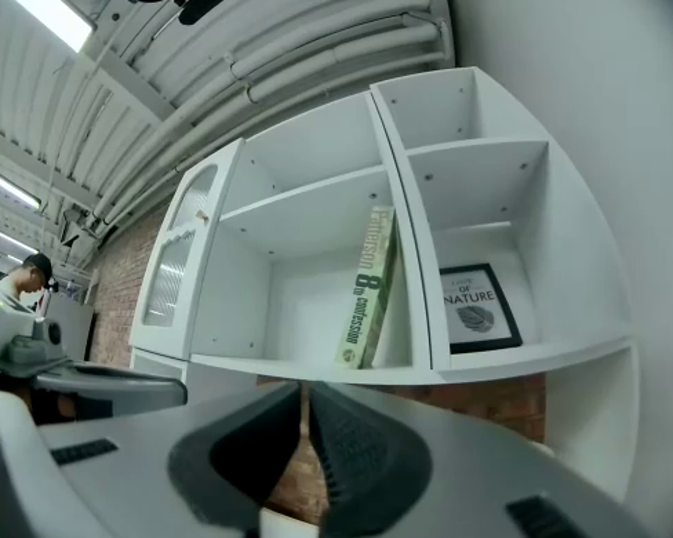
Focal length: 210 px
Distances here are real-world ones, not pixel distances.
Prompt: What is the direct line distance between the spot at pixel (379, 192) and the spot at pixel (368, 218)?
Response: 7.9 centimeters

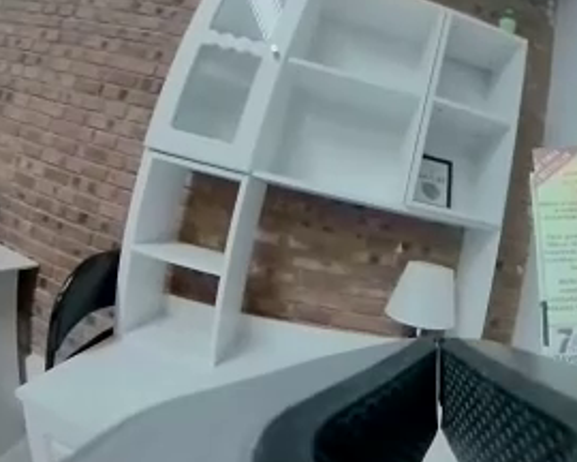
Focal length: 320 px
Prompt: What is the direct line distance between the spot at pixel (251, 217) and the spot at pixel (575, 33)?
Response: 143.3 centimeters

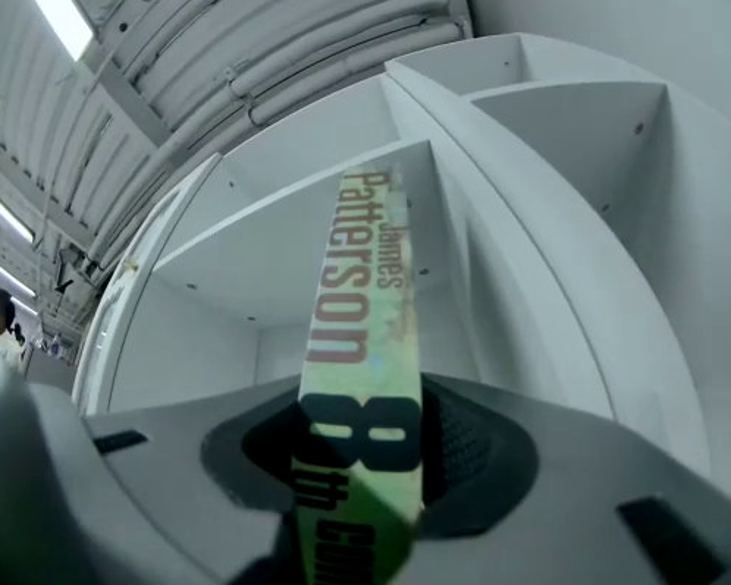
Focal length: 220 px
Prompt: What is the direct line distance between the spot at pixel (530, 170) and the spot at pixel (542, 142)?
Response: 12.4 centimeters

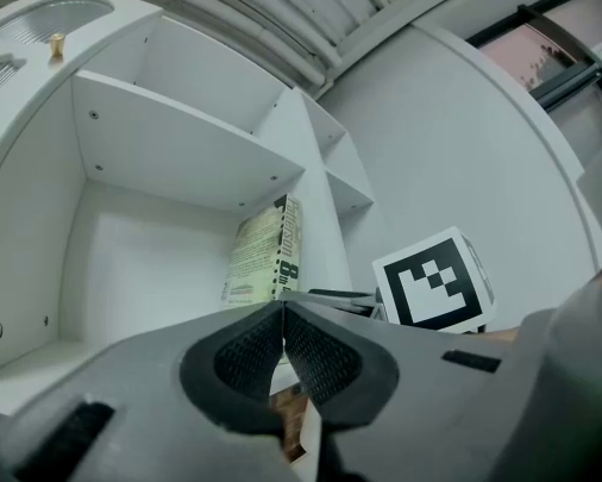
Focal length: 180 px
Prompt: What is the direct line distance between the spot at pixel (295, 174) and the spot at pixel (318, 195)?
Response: 6.8 centimeters

